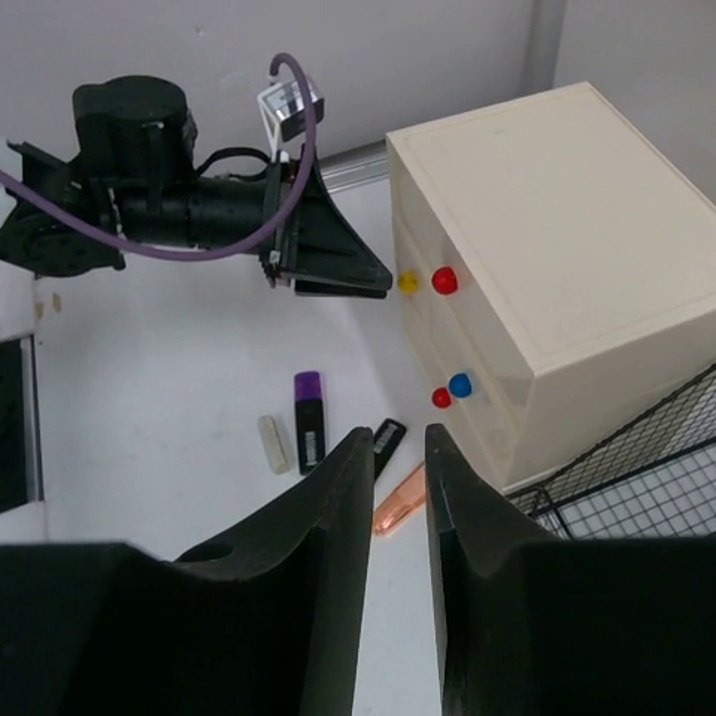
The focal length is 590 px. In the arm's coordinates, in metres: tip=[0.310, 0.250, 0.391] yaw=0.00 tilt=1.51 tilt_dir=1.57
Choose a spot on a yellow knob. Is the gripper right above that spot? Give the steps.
Yellow knob: at (409, 284)
Where the gripper would land: (407, 677)
Error right in the picture ≈ -0.001 m
Error up in the picture ≈ 0.281 m
Picture right, in the arm's axes = (cos(yaw), sin(yaw)) = (cos(0.00), sin(0.00)) = (1.000, 0.000)
Picture up, in the arm's axes = (-sin(yaw), cos(yaw)) = (0.000, 1.000)
Move = error right · picture right + error up · picture up = -0.001 · (1.000, 0.000) + 0.281 · (0.000, 1.000) = (-0.001, 0.281) m
Target = tip + move = (0.310, 0.250) + (-0.001, 0.281) = (0.309, 0.531) m
Length of the move = √((-0.001)² + 0.281²) = 0.281 m
Lined up (within 0.02 m)? 0.281 ≥ 0.02, so no
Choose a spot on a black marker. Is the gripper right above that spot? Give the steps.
Black marker: at (309, 409)
Where the gripper would land: (407, 677)
Error right in the picture ≈ -0.095 m
Error up in the picture ≈ 0.224 m
Picture right, in the arm's axes = (cos(yaw), sin(yaw)) = (cos(0.00), sin(0.00)) = (1.000, 0.000)
Picture up, in the arm's axes = (-sin(yaw), cos(yaw)) = (0.000, 1.000)
Move = error right · picture right + error up · picture up = -0.095 · (1.000, 0.000) + 0.224 · (0.000, 1.000) = (-0.095, 0.224) m
Target = tip + move = (0.310, 0.250) + (-0.095, 0.224) = (0.215, 0.474) m
Length of the move = √((-0.095)² + 0.224²) = 0.243 m
Lined up (within 0.02 m)? 0.243 ≥ 0.02, so no
